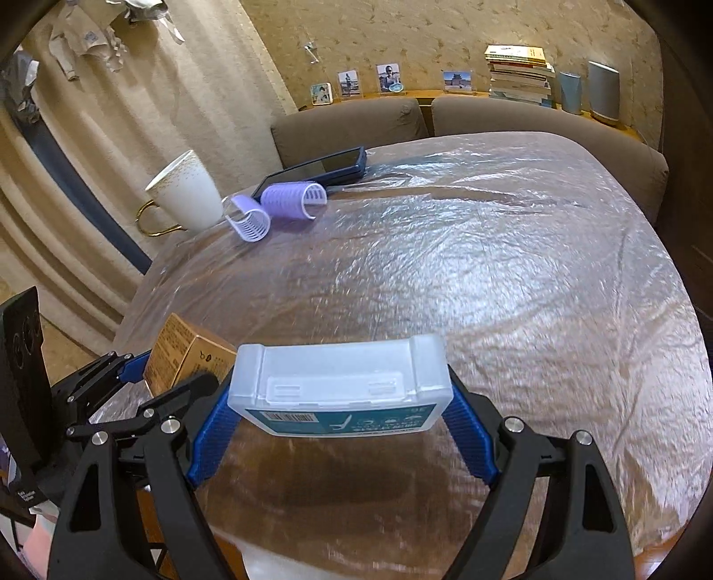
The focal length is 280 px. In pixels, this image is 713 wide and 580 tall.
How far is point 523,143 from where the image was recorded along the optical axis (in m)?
0.249

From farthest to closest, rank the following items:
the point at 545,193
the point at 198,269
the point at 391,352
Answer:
1. the point at 198,269
2. the point at 545,193
3. the point at 391,352

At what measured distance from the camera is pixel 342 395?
87mm

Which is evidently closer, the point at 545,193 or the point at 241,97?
the point at 545,193

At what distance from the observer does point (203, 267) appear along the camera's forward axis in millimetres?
319

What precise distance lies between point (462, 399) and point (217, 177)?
1.575 m

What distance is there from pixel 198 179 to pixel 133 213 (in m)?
1.066

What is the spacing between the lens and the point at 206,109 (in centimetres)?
104.3

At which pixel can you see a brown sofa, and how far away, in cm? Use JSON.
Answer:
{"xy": [490, 116], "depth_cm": 69.1}

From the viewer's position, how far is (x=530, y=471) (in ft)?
0.162

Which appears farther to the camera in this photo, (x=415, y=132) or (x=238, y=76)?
(x=238, y=76)

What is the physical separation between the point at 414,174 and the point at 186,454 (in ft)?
0.991

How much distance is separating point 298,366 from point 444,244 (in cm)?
16.0

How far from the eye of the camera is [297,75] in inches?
49.71

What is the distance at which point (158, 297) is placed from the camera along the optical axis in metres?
0.328

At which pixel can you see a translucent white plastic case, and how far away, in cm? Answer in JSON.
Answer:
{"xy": [339, 379], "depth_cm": 9.1}

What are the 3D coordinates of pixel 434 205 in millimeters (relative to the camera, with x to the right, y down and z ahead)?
(84, -87, 233)

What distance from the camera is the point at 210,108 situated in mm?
1055

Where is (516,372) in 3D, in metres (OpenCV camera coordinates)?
(0.101, 0.042, 0.132)
